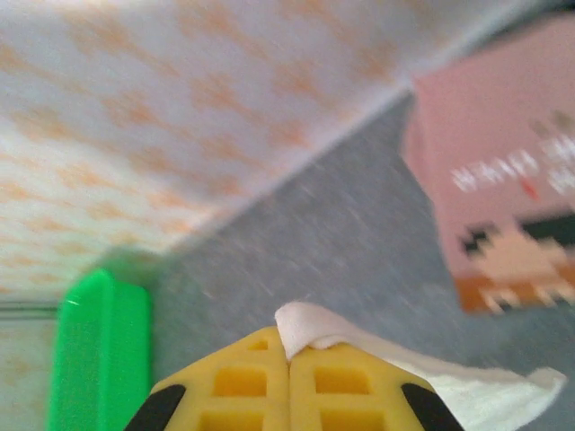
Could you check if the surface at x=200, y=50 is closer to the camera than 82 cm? yes
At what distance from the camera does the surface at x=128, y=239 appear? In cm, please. 63.3 cm
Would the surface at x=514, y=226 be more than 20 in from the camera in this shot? no
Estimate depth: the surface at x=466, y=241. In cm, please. 27.7 cm
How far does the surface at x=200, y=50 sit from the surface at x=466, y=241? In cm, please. 30.2 cm
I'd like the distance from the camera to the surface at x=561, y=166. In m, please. 0.243 m
